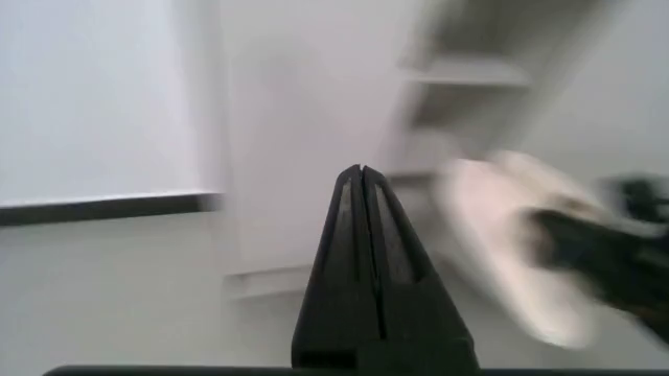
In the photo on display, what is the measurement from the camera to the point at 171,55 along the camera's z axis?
287 millimetres

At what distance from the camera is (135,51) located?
0.897 ft

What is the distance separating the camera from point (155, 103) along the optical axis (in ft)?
1.01

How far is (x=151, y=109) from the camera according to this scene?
1.018ft

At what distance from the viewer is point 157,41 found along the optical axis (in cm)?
27.5

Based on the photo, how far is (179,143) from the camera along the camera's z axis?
1.138 feet

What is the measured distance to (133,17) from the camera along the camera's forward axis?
25.8 centimetres

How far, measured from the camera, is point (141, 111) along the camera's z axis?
0.31 m
